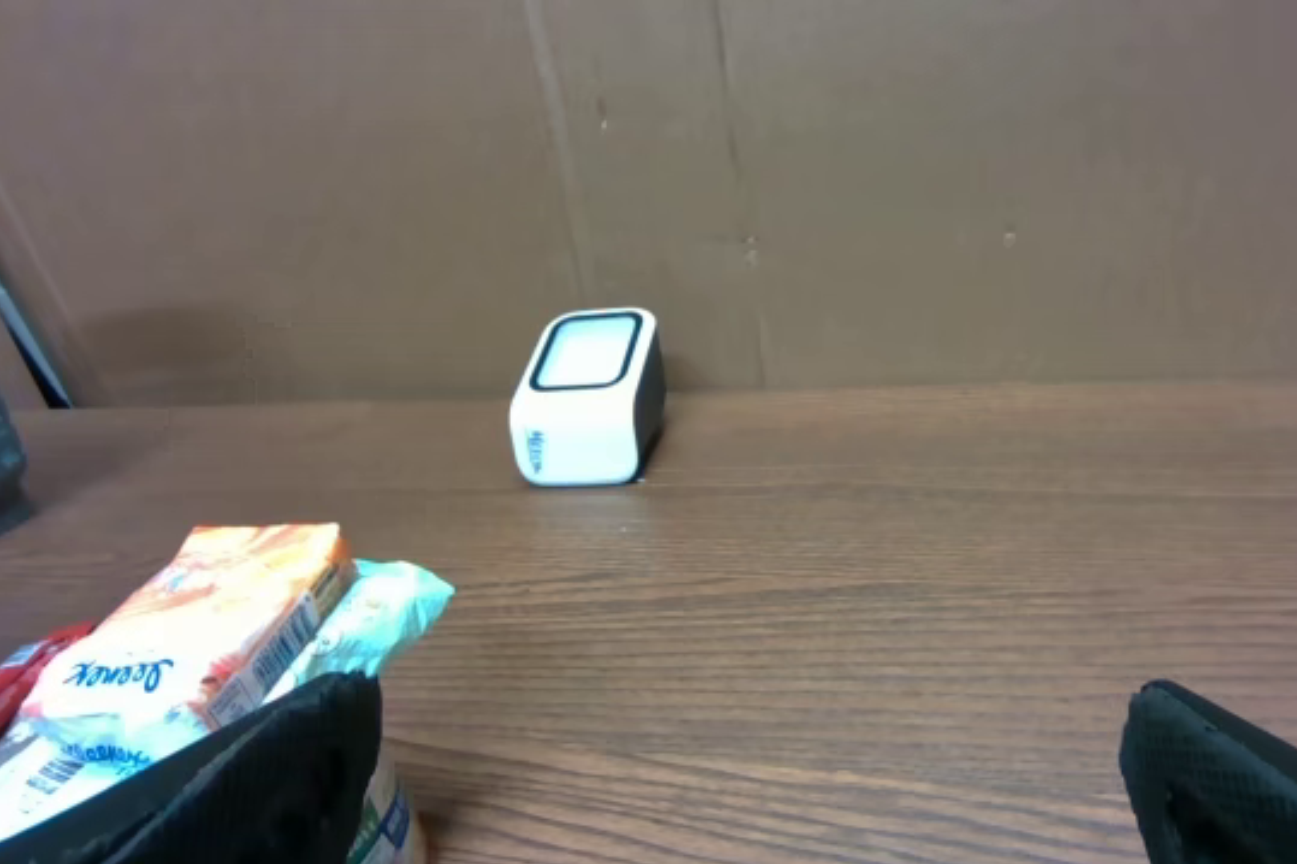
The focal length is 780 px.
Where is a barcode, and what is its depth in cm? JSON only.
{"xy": [282, 651], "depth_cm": 22.9}
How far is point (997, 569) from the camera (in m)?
0.40
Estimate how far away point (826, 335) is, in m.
0.63
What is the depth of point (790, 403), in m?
0.62
